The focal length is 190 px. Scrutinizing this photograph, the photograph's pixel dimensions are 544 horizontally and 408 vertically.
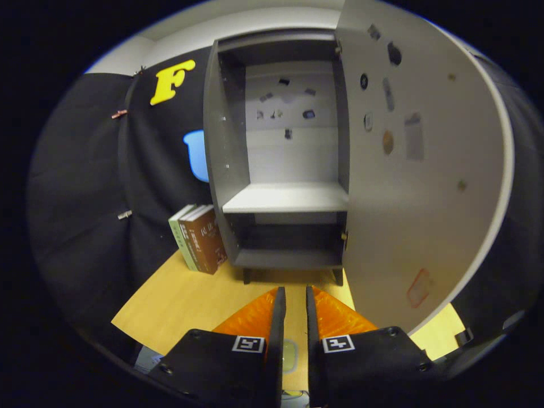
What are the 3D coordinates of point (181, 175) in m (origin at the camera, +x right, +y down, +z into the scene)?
(-0.466, -0.169, 0.863)

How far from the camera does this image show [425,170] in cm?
13.2

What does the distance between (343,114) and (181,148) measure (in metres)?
0.733

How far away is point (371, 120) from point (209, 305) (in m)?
0.685

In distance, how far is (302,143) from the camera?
0.665 meters

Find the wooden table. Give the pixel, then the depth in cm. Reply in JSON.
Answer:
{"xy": [185, 300], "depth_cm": 50.8}

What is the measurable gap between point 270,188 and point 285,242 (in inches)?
8.74

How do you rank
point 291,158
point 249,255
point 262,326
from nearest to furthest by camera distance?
point 262,326 → point 249,255 → point 291,158

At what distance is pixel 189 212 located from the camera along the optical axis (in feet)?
2.089

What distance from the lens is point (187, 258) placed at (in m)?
0.667

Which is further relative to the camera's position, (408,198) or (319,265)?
(319,265)

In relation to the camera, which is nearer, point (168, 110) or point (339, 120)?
point (339, 120)

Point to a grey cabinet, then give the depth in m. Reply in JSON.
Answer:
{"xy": [224, 147], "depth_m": 0.508}

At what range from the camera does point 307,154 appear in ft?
2.221

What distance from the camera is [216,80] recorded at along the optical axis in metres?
0.384

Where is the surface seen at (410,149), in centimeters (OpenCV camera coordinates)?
(14.7, -7.2, 15.3)

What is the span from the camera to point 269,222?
0.803 meters

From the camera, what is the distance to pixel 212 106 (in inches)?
15.92

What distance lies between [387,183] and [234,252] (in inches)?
19.26
